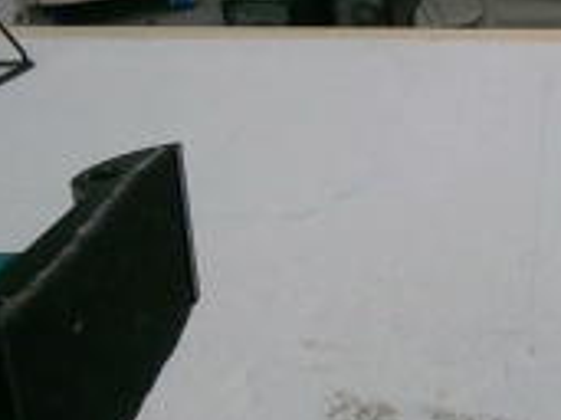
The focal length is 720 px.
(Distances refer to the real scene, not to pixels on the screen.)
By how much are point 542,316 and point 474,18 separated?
237.6 cm

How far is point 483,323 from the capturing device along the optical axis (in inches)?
8.38

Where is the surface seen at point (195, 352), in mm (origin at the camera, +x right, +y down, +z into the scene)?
(-24, 42, 226)

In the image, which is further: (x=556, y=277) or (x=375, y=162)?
(x=375, y=162)

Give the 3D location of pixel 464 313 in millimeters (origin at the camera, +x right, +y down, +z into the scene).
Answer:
(57, 32, 218)

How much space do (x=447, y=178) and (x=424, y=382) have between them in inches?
4.33

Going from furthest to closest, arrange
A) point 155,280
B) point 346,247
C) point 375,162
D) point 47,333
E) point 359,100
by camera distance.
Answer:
1. point 359,100
2. point 375,162
3. point 346,247
4. point 155,280
5. point 47,333

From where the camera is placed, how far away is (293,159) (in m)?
0.321

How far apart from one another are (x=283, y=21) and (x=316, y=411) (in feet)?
4.979

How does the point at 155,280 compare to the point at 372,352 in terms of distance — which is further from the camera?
the point at 372,352

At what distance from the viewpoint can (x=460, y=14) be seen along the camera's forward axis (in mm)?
2433

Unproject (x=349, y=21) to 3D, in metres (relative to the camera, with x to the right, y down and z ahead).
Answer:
(0.175, -0.477, 1.776)

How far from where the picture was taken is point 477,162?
292 mm

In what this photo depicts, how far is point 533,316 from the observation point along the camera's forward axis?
0.693 feet

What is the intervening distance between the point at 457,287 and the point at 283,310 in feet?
0.185

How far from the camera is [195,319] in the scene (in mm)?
239

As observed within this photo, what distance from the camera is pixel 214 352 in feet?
0.738

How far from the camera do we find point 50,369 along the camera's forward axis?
7.3 centimetres

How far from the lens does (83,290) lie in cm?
7.8

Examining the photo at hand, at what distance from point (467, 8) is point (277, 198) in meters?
2.417

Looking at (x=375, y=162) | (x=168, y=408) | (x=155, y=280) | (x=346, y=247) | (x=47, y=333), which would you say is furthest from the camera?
(x=375, y=162)
